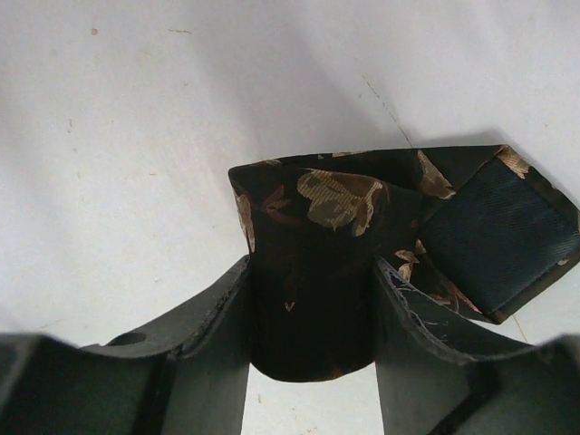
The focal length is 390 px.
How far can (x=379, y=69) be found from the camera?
176mm

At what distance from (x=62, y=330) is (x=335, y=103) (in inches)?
9.76

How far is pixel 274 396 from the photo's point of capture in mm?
230

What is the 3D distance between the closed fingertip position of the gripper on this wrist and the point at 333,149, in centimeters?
6.7

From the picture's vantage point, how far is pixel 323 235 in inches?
4.66

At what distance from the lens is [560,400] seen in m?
0.036

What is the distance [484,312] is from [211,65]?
181 millimetres

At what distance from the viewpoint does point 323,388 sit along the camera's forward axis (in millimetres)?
217

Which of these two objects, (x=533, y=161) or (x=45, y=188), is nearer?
(x=533, y=161)

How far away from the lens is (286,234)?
4.70 inches

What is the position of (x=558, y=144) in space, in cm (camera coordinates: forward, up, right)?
(15.4, 3.1, 11.3)

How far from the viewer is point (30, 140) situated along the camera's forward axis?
0.867 ft

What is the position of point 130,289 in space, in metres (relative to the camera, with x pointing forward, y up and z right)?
(0.255, -0.046, -0.101)

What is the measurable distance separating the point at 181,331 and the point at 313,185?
57mm

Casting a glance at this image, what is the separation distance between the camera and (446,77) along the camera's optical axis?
166 millimetres

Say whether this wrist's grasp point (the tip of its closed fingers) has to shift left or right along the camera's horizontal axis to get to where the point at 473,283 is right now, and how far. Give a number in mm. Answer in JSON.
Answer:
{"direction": "right", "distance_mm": 73}

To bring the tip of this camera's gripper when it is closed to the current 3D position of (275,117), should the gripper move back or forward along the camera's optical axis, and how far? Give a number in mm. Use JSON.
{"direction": "forward", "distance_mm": 50}

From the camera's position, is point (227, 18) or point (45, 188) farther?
point (45, 188)

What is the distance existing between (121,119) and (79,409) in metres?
0.219

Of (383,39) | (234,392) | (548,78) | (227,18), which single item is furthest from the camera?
(227,18)

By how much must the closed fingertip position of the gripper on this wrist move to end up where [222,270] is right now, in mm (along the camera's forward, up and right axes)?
(78, -12, -47)

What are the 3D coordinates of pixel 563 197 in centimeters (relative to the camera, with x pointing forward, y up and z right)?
(14.9, 0.8, 11.1)

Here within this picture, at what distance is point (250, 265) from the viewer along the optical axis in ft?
0.429

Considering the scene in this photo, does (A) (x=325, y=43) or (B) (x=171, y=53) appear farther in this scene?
(B) (x=171, y=53)

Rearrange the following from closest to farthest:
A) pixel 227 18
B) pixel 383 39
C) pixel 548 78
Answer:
pixel 548 78 → pixel 383 39 → pixel 227 18

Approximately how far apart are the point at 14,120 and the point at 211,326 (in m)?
0.259

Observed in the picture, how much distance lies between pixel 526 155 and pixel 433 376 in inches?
5.26
